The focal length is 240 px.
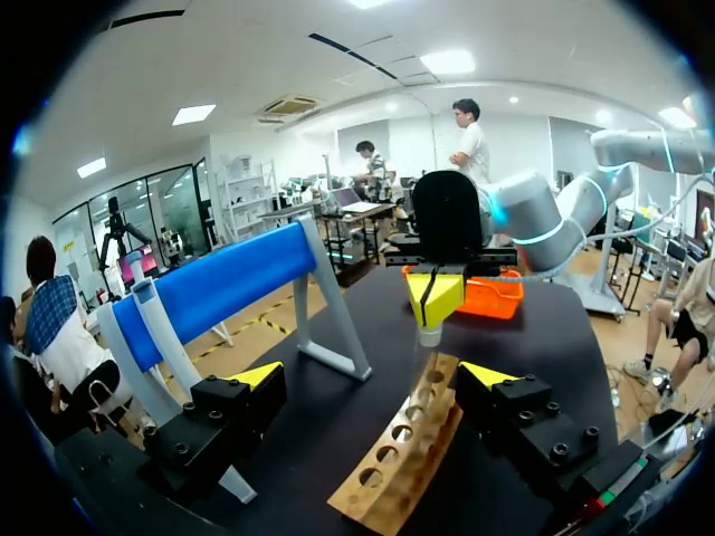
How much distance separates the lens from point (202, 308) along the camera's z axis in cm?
19.7

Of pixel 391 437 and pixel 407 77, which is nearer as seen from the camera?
pixel 391 437

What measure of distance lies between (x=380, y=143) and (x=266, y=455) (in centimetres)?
606.4

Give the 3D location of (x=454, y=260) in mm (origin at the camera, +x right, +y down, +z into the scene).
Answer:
(80, -17, 211)

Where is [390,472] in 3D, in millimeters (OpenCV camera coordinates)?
(20, 180, 165)

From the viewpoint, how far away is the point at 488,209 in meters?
0.279

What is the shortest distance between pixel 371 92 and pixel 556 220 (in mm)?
4193

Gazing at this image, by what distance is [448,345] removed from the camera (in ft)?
1.440

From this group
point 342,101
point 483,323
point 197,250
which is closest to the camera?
point 483,323

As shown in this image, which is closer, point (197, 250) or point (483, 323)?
point (483, 323)

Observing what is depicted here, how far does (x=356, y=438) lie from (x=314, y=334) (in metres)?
0.278

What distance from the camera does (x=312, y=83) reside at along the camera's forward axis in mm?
2434

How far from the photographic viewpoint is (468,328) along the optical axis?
18.70 inches

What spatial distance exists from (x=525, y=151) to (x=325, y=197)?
420.1 centimetres

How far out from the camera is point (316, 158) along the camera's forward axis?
5570 mm

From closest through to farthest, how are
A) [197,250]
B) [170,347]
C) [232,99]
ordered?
[170,347] < [232,99] < [197,250]

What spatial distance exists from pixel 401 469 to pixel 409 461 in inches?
0.46

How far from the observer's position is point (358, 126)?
519.1 cm

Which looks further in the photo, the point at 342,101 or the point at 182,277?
the point at 342,101

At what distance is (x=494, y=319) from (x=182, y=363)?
564 millimetres

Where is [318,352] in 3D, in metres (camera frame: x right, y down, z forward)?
(-0.096, 0.142, 0.439)

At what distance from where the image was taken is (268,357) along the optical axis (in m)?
0.448

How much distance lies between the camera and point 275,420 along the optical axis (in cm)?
30.8
